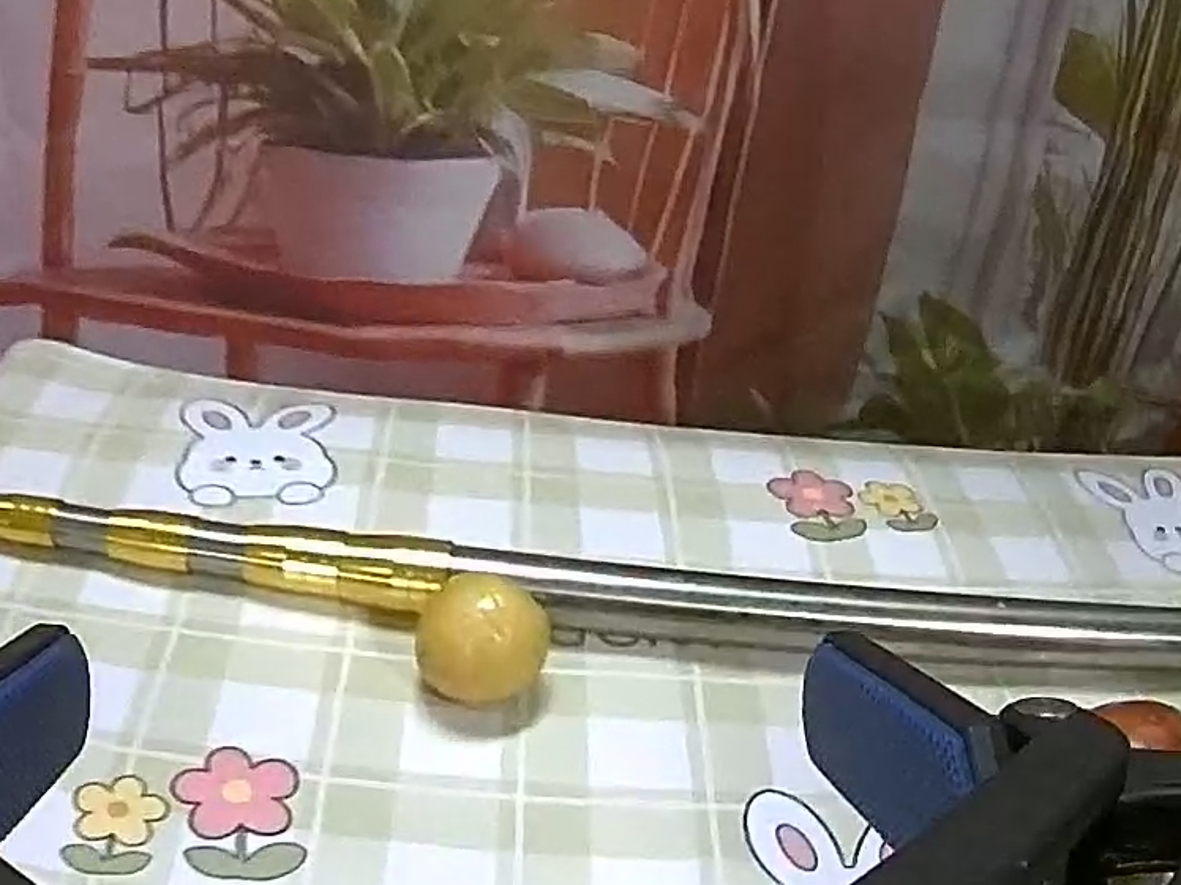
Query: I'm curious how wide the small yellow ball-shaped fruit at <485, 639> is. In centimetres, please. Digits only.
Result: 4.6
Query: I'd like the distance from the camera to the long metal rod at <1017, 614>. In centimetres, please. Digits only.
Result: 41.9
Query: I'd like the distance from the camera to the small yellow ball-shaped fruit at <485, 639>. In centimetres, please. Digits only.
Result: 38.6
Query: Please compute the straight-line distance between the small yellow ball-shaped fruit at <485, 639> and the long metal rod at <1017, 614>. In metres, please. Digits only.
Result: 0.214
